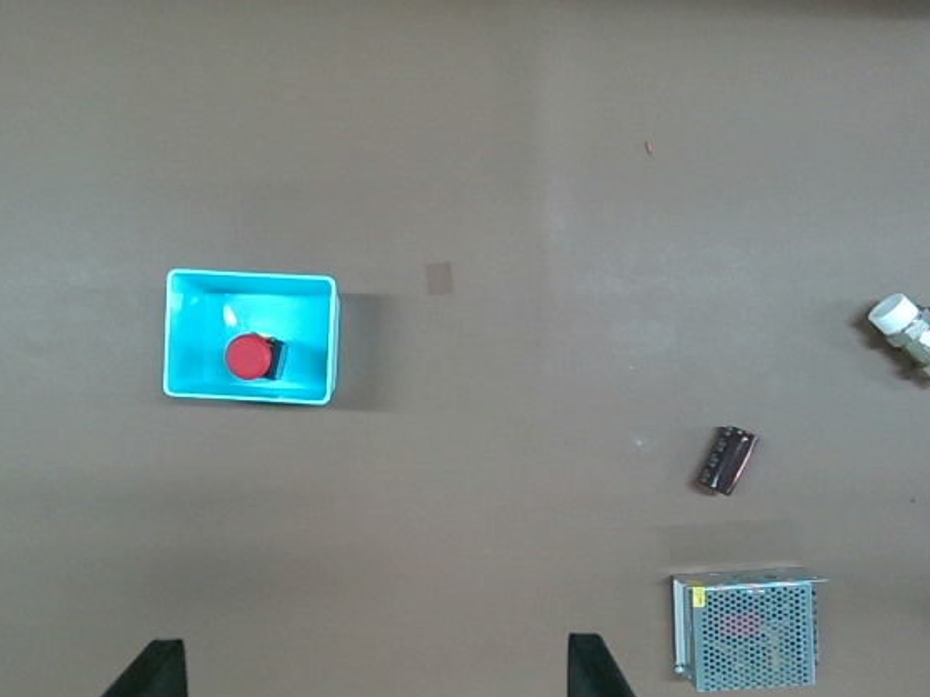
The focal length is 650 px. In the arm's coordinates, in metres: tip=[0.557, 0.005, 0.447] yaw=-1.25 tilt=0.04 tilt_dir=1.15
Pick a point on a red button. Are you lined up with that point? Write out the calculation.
Red button: at (247, 357)
Going straight down, the gripper lands at: (427, 444)
Error right in the picture ≈ -0.146 m
Error up in the picture ≈ 0.085 m
Picture right, in the arm's axes = (cos(yaw), sin(yaw)) = (cos(-1.25), sin(-1.25)) = (0.315, -0.949)
Picture up, in the arm's axes = (-sin(yaw), cos(yaw)) = (0.949, 0.315)
Move = error right * picture right + error up * picture up = -0.146 * (0.315, -0.949) + 0.085 * (0.949, 0.315) = (0.035, 0.165) m
Goal = tip + move = (0.557, 0.005) + (0.035, 0.165) = (0.592, 0.170) m
Length of the move = sqrt(0.035^2 + 0.165^2) = 0.169 m
Lined up (within 0.02 m)? 0.169 >= 0.02, so no
